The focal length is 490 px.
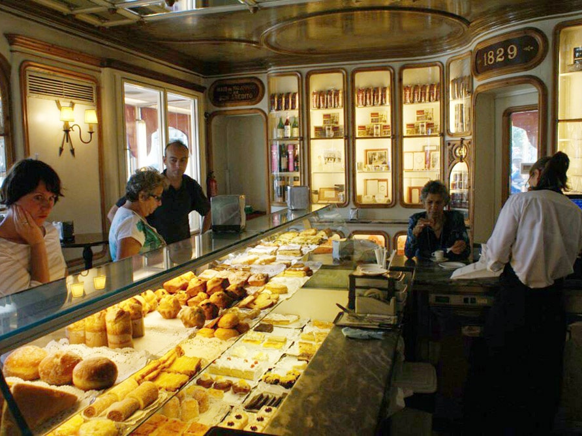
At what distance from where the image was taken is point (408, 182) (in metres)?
6.58

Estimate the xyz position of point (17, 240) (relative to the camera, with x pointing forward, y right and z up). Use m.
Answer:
(1.88, -1.07, -0.09)

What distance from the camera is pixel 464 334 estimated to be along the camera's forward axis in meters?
3.23

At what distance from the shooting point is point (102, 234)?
4969 millimetres

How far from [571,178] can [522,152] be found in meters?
0.96

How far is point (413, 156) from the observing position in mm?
6523

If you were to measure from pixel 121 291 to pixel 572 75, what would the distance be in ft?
16.8

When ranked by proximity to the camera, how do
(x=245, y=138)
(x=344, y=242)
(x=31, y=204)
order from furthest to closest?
1. (x=245, y=138)
2. (x=344, y=242)
3. (x=31, y=204)

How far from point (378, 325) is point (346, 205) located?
14.8ft

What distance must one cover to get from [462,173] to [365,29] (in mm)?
2117

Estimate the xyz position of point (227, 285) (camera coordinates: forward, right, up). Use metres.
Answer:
(2.14, -0.28, -0.30)

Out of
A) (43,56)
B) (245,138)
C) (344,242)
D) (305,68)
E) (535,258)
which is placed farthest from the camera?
(245,138)

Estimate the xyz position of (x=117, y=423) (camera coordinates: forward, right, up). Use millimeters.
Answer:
(1241, -443, -528)

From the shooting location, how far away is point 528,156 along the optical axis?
5.83 meters

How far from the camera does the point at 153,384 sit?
144 cm

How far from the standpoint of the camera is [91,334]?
55.2 inches

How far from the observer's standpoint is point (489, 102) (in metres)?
5.97

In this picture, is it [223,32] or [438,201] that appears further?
[223,32]

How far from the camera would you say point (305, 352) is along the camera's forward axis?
216cm

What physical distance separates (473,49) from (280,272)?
4.40m

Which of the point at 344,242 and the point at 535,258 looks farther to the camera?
the point at 344,242

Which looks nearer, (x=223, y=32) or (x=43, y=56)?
(x=43, y=56)

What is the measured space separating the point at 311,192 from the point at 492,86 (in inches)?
105
